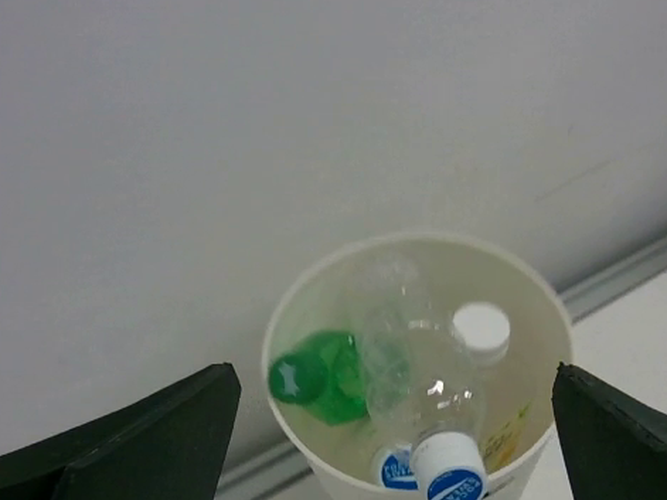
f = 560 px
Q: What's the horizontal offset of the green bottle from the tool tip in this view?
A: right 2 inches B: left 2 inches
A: B
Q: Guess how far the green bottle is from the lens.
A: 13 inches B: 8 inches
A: A
